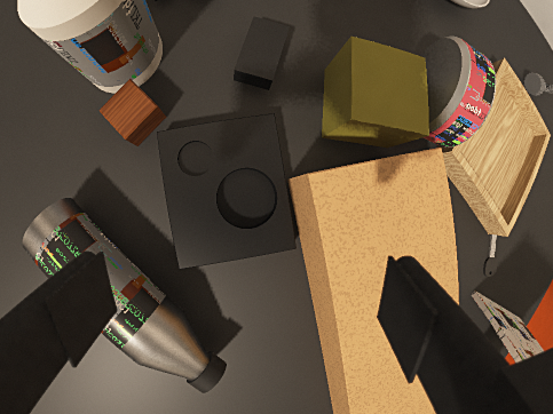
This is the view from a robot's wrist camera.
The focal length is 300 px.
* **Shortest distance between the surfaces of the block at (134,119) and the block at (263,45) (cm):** 5.7
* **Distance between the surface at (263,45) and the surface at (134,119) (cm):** 10.5
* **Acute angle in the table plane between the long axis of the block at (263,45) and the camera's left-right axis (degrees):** 75
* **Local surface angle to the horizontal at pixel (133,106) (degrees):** 0
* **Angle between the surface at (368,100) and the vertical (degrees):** 90
